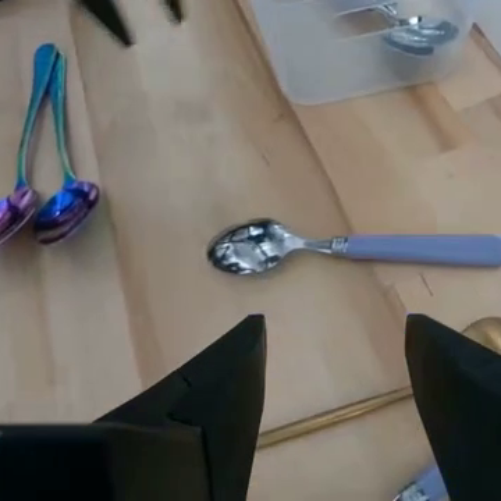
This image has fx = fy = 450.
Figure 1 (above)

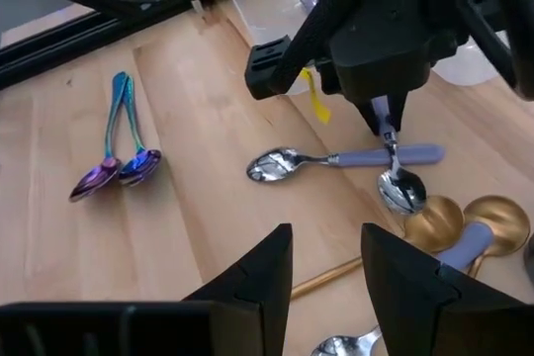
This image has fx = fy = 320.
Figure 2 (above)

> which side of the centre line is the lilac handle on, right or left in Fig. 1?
Right
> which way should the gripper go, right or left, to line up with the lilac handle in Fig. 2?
Right
